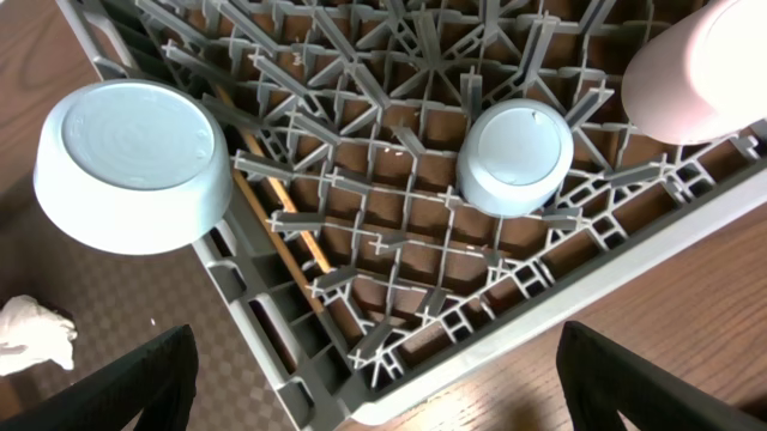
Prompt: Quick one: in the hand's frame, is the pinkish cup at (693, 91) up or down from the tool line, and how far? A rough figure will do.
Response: up by 0.05 metres

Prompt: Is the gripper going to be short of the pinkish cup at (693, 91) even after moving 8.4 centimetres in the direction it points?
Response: yes

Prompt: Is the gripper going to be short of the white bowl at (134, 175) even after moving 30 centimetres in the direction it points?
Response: no

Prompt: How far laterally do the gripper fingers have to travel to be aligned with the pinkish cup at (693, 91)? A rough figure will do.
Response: right by 0.15 metres

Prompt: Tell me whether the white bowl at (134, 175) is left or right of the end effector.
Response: left

